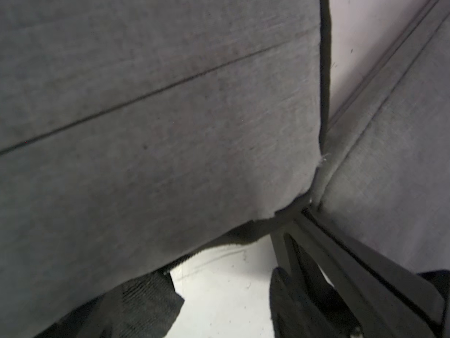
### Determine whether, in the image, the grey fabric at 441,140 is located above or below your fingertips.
above

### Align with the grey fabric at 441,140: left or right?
right

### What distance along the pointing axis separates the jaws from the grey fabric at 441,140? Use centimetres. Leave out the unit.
7.7

